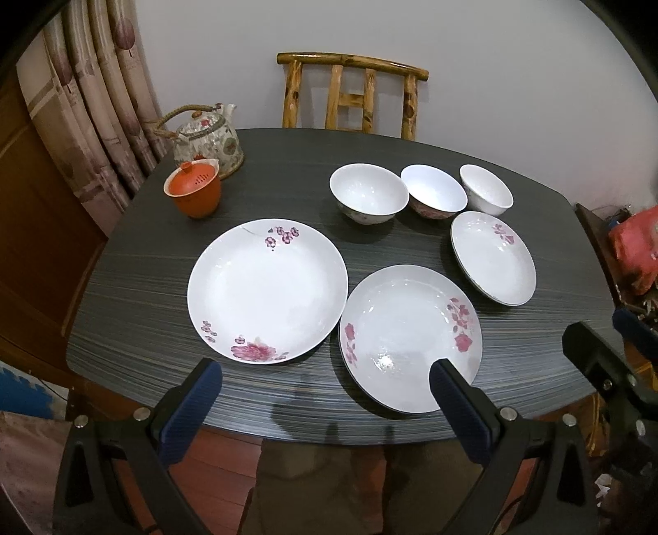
[request] point 336,295 or point 379,83 nearer to camera
[reply] point 336,295
[request] point 228,378 or point 483,281 nearer to camera
[reply] point 228,378
[request] point 155,198 or point 195,322 nearer to camera
[reply] point 195,322
[request] how far away is point 228,378 from point 197,294
Roughly is fine.
[reply] ~0.10 m
